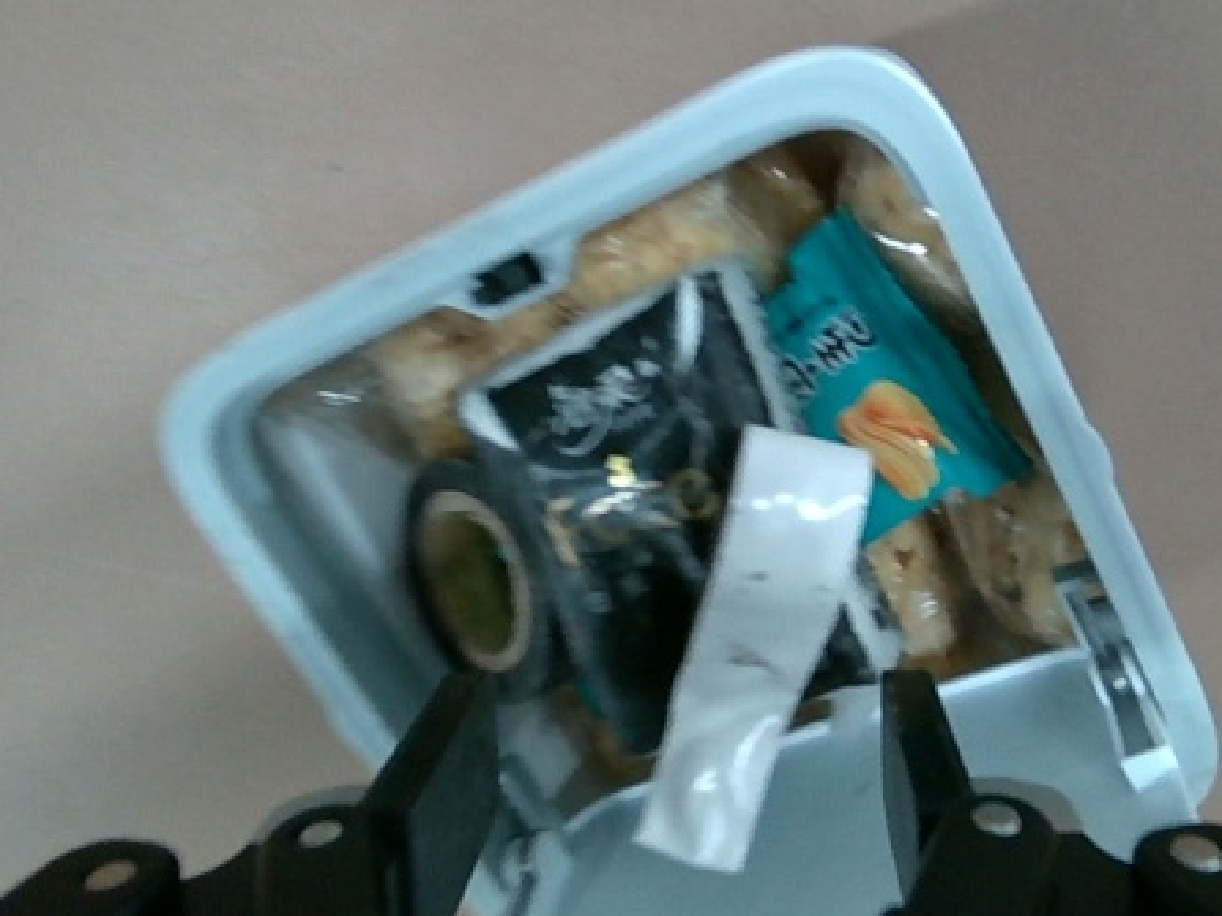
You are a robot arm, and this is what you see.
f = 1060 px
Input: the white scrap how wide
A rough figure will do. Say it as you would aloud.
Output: two centimetres
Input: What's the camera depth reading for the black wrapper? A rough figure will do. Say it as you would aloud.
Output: nineteen centimetres
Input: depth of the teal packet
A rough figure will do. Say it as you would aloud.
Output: nineteen centimetres
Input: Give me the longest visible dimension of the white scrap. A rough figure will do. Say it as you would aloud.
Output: eight centimetres
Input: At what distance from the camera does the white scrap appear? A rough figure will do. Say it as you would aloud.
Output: nineteen centimetres
